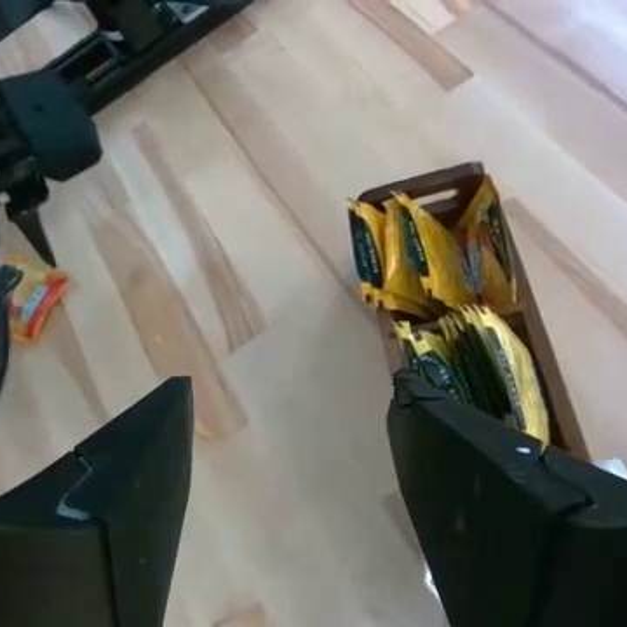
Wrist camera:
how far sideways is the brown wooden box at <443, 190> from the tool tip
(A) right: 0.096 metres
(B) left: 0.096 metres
A
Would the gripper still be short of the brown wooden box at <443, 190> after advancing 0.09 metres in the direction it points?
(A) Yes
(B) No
A
